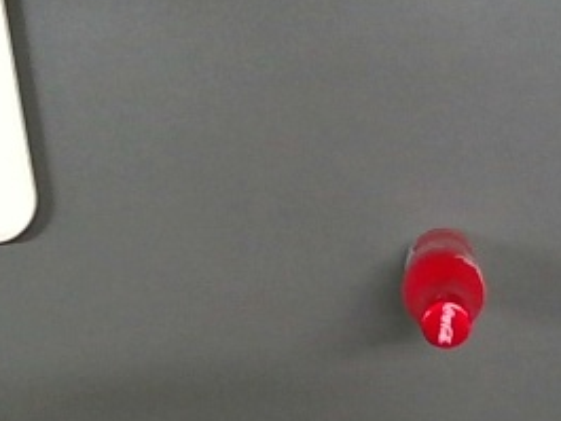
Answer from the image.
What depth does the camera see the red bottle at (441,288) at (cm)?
45.1 cm

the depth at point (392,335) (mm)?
624 mm

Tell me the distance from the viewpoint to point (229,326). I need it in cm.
64.5 cm

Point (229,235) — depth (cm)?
63.5 cm

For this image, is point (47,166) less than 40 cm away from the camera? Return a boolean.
false

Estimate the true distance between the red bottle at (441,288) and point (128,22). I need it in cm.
32.4 cm

